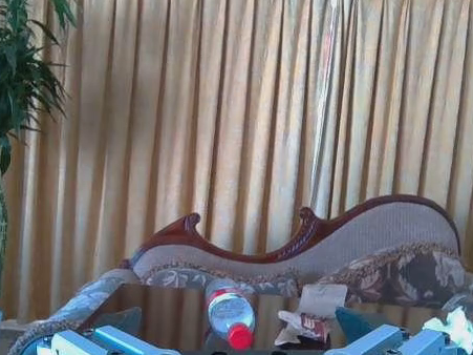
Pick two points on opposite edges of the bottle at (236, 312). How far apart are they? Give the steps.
Physical span ≈ 6.9 cm
Edge pixels: (209, 316), (253, 311)
Span in the image = √((253 − 209)² + (316 − 311)²) = 44 px
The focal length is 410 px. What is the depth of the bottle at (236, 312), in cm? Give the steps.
Depth = focal length × physical span ÷ span in the image = 410 × 6.9 ÷ 44 = 64.3 cm
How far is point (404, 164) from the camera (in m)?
2.627
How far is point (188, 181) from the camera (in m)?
2.579
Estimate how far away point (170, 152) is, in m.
2.560
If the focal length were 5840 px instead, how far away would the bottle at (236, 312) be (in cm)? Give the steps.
Depth = focal length × physical span ÷ span in the image = 5840 × 6.9 ÷ 44 = 915.8 cm
